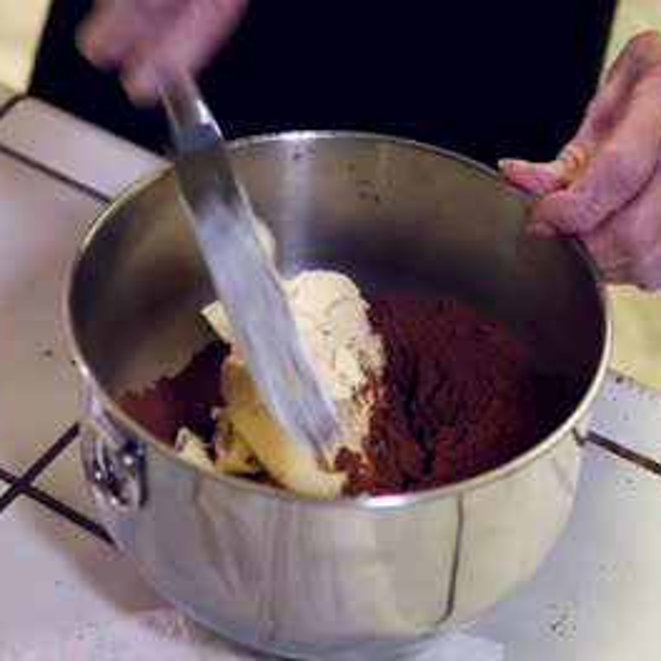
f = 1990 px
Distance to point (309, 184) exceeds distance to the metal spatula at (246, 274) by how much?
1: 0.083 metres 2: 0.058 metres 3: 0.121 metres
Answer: 3: 0.121 metres
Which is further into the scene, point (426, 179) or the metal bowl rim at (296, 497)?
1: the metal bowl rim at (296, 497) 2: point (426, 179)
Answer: 2: point (426, 179)
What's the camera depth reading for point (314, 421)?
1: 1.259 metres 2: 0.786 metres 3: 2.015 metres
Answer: 2: 0.786 metres
